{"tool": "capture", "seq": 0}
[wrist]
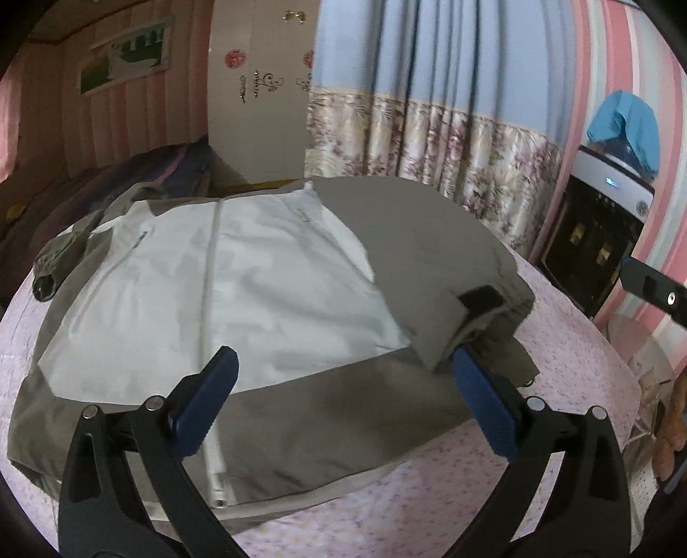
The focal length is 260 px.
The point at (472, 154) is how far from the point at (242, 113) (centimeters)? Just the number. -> 226.6
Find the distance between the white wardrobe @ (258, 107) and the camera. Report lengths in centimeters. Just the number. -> 205.8
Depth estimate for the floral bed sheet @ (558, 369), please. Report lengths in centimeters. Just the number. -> 21.5
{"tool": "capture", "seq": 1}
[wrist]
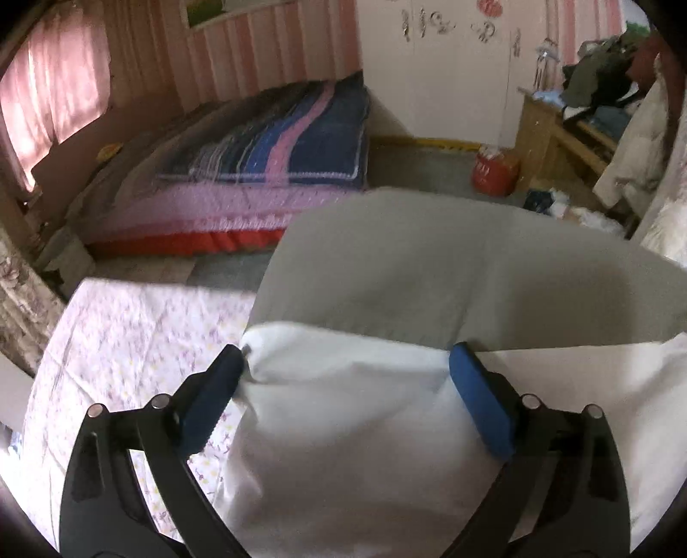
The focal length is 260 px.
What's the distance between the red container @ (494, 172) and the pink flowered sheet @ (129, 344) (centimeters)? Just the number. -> 181.1
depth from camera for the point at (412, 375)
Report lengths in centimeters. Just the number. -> 10.0
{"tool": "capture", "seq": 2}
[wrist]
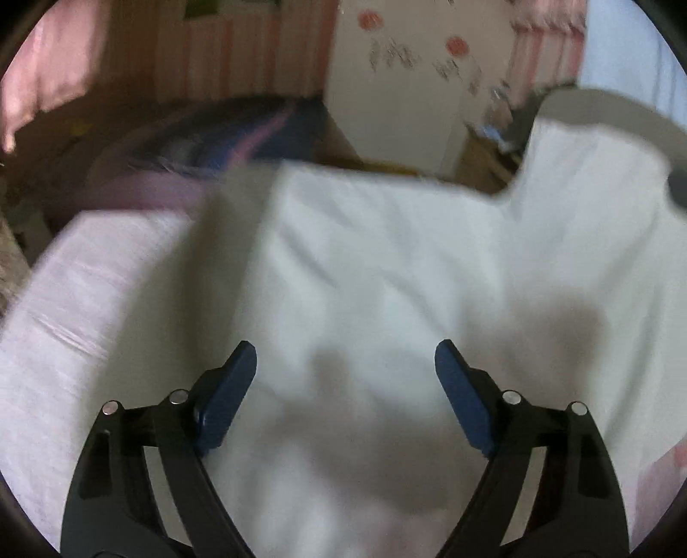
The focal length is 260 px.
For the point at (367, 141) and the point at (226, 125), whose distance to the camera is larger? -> point at (367, 141)
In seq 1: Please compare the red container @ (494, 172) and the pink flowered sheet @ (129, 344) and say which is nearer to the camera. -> pink flowered sheet
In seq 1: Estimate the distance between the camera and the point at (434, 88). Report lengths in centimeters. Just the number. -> 161.8
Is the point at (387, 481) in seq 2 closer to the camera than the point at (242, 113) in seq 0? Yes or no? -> yes
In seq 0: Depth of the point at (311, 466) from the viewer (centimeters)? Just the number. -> 14.5
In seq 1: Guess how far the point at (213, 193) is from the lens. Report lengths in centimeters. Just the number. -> 92.9
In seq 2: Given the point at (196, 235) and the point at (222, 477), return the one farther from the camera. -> point at (196, 235)
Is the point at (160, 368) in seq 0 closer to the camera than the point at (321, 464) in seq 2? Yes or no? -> no
